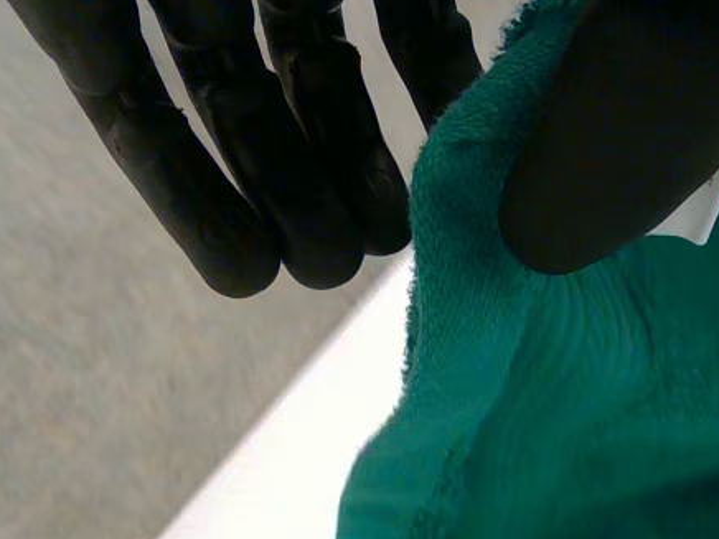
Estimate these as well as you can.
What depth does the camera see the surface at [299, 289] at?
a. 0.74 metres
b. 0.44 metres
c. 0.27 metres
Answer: a.
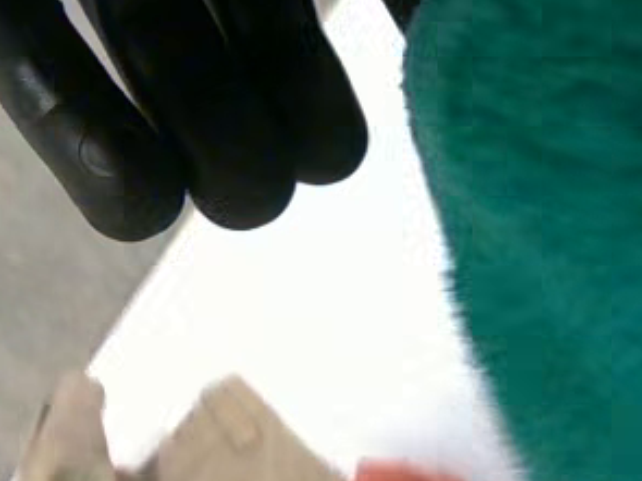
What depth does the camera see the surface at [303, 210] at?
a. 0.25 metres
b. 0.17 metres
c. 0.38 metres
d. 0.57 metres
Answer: d.
